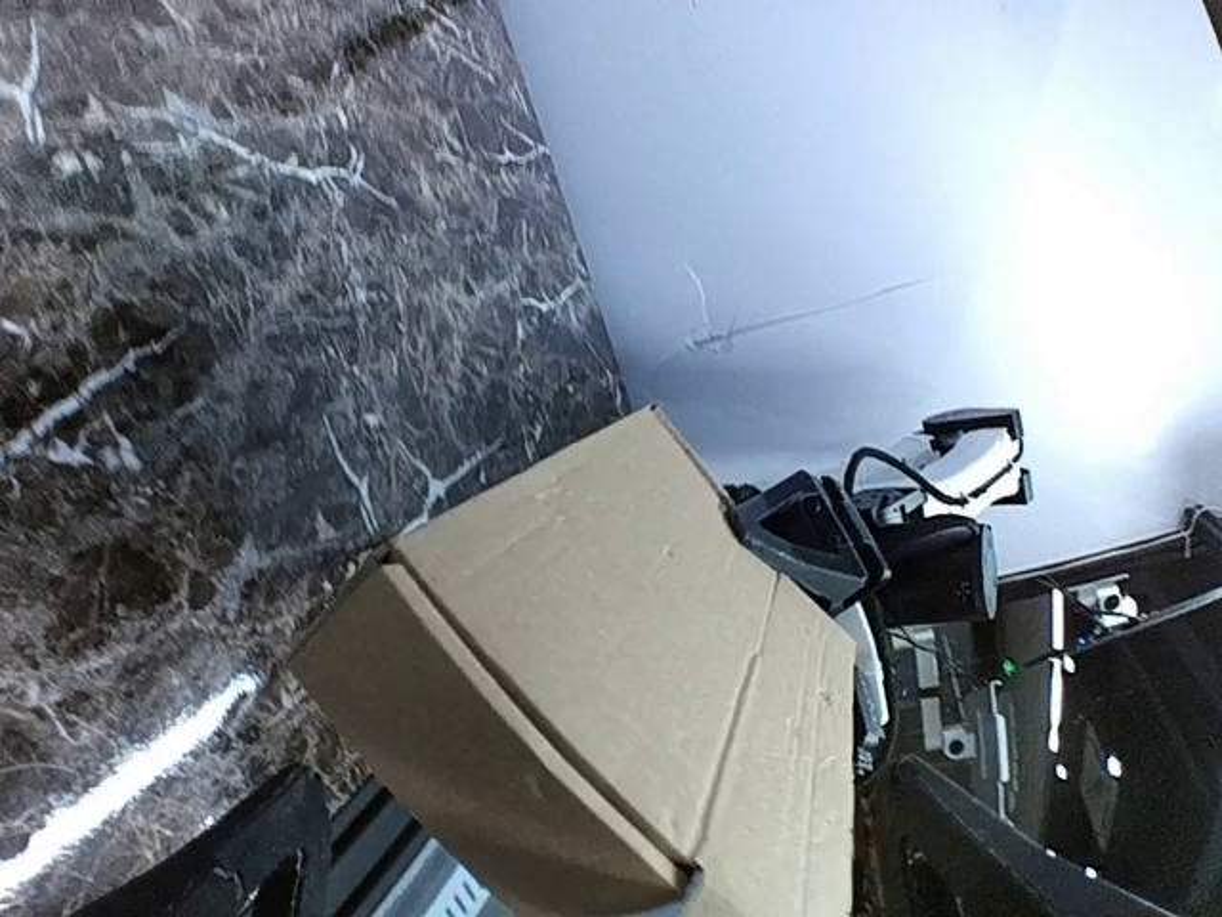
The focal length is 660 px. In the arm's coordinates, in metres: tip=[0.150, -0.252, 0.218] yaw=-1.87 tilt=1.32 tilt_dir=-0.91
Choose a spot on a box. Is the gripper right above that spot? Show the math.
Box: pixel (587, 688)
Where the gripper would land: (75, 734)
Error right in the image: about 0.033 m
Error up in the image: about 0.026 m
Image right, in the arm's axes = (cos(yaw), sin(yaw)) = (cos(-1.87), sin(-1.87)) = (-0.295, -0.956)
Image up, in the arm's axes = (-sin(yaw), cos(yaw)) = (0.956, -0.295)
Move = error right * image right + error up * image up = 0.033 * (-0.295, -0.956) + 0.026 * (0.956, -0.295) = (0.015, -0.039) m
Goal = tip + move = (0.150, -0.252) + (0.015, -0.039) = (0.165, -0.291) m
Length of the move = sqrt(0.015^2 + (-0.039)^2) = 0.042 m
Lined up (within 0.02 m)? 0.042 >= 0.02, so no
